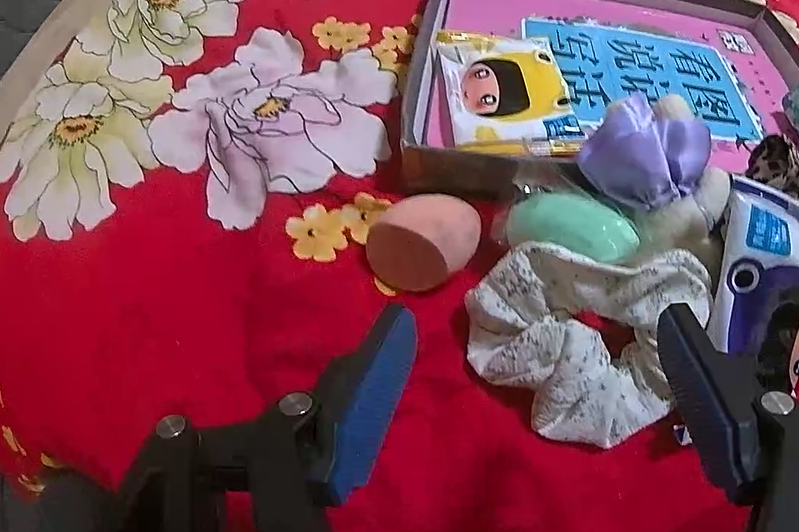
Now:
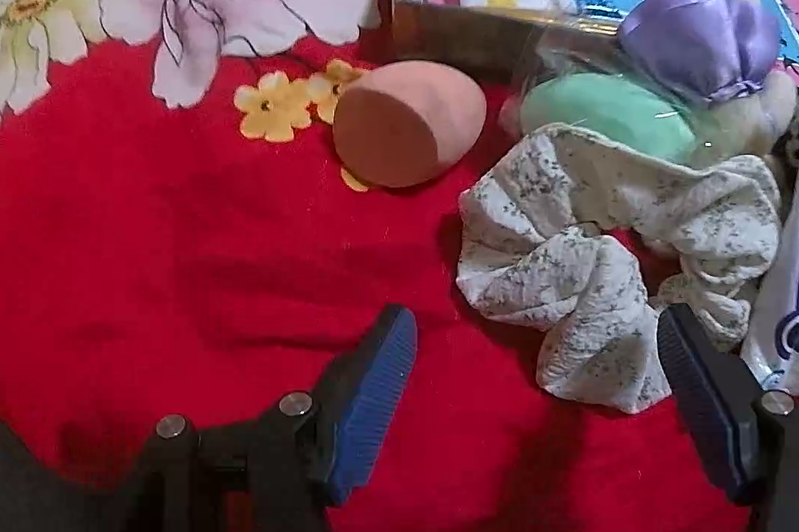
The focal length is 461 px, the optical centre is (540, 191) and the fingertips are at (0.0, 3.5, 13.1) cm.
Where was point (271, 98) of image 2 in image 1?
[315, 226]
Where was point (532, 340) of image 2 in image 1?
[525, 397]
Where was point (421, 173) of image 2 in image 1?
[435, 279]
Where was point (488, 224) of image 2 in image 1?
[486, 316]
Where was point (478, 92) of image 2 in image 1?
[473, 214]
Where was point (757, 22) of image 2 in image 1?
[688, 135]
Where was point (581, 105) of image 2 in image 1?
[548, 225]
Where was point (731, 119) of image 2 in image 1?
[668, 219]
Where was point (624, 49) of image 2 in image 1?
[582, 172]
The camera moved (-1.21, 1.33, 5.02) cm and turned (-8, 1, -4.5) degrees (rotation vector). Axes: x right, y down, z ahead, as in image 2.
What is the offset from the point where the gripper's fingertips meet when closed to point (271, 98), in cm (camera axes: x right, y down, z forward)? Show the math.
Same point in image 1: (315, 226)
Lens distortion: too large to triangulate
Depth ≈ 13.6 cm
Right of the camera ≈ -9.2 cm
Down from the camera ≈ -3.2 cm
From the fingertips = (right, down, depth) - fingertips = (-9.2, -3.2, 13.6) - (0.0, 3.5, 13.1) = (-9.2, -6.7, 0.5) cm
Is that point where the fingertips would close? no
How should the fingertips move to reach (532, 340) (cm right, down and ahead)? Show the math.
Same point in image 1: (525, 397)
Lens distortion: small
Without the rotation = (525, 397) rotated by (8, -1, 4.5) degrees = (505, 322)
Shift in x = 505 - 532 = -27 px
Pixels from centre = 505 - 540 = -35 px
Depth = (focal length · move right - pixels from centre · move ahead) / shift = (461 · (-1.21) - (-35) · 5.02) / (-27) = (-557.81 - (-175.7)) / (-27) = -382.11 / (-27) = 14.2 cm
Right of the camera ≈ -0.2 cm
Down from the camera ≈ 4.7 cm
From the fingertips = (right, down, depth) - fingertips = (-0.2, 4.7, 14.2) - (0.0, 3.5, 13.1) = (-0.2, 1.2, 1.1) cm
Is that point where the fingertips would close? maybe
